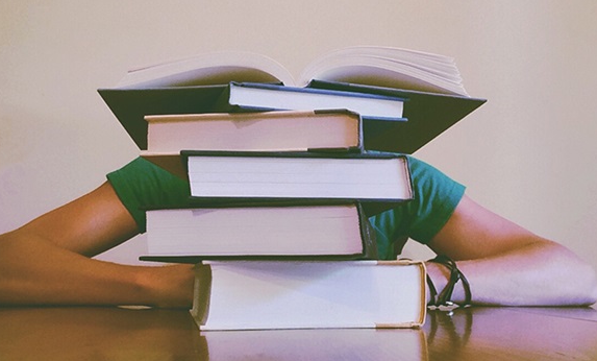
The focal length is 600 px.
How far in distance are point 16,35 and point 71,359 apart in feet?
3.85

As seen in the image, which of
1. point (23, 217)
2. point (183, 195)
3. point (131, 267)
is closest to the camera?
point (131, 267)

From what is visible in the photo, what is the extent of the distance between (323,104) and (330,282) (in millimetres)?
166

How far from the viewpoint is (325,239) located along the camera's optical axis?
20.7 inches

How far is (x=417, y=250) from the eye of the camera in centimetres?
140

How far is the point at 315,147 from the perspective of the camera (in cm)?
54

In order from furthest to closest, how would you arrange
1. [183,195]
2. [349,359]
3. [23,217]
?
[23,217], [183,195], [349,359]

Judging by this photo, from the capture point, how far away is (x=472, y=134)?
4.69 feet

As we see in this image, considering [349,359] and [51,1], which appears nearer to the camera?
[349,359]

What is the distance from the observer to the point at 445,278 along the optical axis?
78cm

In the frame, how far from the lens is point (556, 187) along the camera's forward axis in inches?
55.9

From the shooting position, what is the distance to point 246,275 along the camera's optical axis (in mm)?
526

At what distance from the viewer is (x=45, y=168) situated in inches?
51.9

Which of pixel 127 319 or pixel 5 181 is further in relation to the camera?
pixel 5 181

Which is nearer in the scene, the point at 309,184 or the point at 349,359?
the point at 349,359

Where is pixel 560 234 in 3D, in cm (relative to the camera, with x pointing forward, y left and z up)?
(140, -60, -12)

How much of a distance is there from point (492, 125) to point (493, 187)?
0.48 ft

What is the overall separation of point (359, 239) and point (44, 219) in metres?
0.69

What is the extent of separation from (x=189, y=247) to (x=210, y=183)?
0.21 ft

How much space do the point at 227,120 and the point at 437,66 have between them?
0.21m

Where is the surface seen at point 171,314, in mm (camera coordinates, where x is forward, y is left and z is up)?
(645, 136, -143)

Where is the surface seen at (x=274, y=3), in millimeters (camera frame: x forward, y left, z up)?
(1411, 56, 413)

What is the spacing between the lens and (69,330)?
0.51m
